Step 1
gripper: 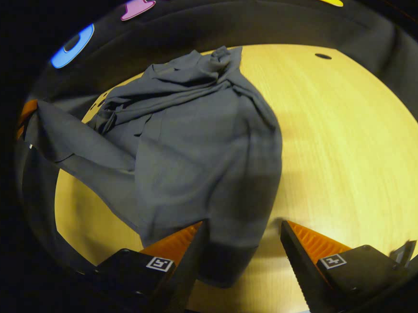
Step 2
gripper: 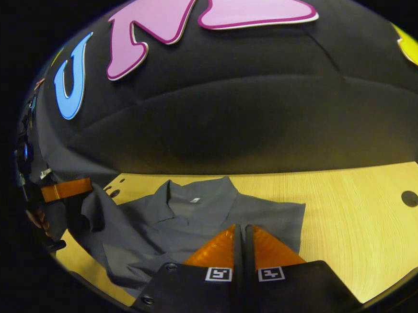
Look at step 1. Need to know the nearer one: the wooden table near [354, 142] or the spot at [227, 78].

the wooden table near [354, 142]

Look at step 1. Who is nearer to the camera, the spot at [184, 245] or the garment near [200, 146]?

the spot at [184, 245]

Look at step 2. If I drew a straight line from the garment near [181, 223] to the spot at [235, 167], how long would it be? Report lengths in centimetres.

17.9 centimetres

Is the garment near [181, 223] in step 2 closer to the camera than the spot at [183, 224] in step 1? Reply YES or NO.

NO

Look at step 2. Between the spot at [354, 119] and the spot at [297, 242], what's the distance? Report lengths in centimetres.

23.3 centimetres

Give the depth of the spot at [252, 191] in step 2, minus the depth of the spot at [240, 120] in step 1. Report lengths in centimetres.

9.0 centimetres

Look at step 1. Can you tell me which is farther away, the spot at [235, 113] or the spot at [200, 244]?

the spot at [235, 113]

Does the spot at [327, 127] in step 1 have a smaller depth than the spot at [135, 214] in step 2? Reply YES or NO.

YES

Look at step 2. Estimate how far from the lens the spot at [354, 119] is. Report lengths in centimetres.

15.5 centimetres

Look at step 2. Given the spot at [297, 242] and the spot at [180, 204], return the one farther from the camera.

the spot at [180, 204]

